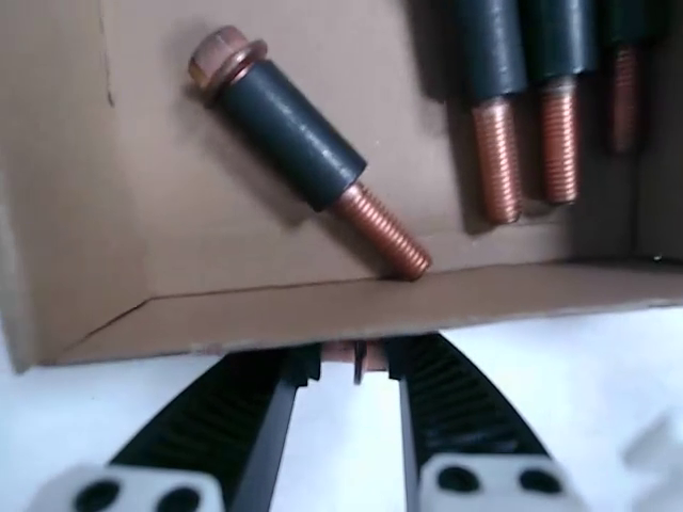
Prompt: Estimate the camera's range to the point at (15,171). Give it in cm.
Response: 8.2cm.

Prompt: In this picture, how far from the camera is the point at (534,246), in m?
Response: Maybe 0.138m.

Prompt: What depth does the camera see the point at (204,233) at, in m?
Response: Depth: 0.133m.

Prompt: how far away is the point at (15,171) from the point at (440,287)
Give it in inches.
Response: Roughly 3.6in.

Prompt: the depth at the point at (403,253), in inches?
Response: Somewhere near 4.9in.

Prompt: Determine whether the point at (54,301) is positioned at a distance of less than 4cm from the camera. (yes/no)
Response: No

